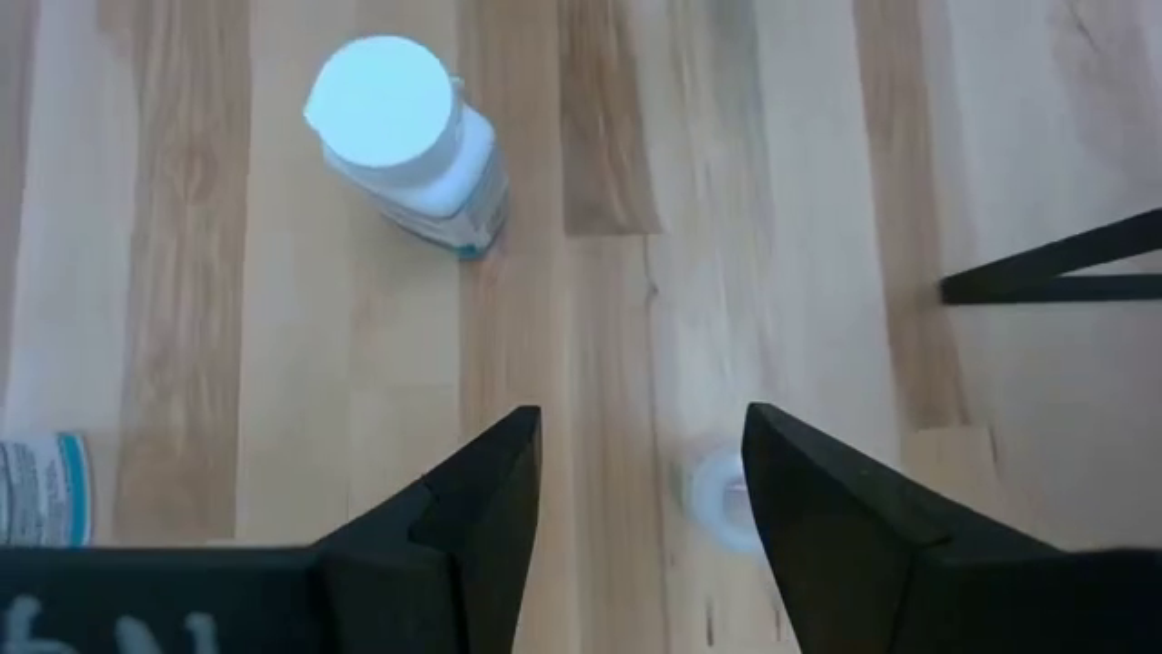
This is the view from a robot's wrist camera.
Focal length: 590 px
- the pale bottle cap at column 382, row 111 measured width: 0.043 m
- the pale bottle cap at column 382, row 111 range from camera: 0.162 m
